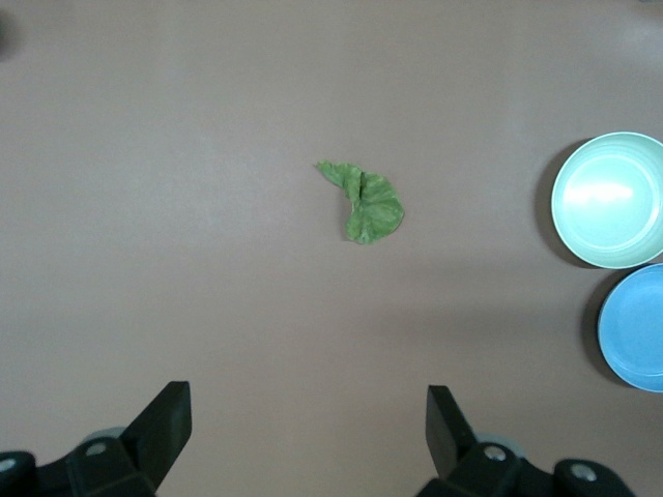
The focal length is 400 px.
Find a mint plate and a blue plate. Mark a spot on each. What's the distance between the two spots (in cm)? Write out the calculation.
Mint plate: at (611, 200), depth: about 58.7 cm
Blue plate: at (636, 325), depth: about 60.4 cm
Offset in the image plane: about 19.4 cm
Depth offset = 60.4 - 58.7 = 1.7 cm
Straight-line distance = sqrt(offset in the image plane^2 + depth offset^2) = sqrt(19.4^2 + 1.7^2) = 19.5 cm
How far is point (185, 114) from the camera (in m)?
0.598
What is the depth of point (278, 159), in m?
0.601
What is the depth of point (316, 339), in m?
0.620
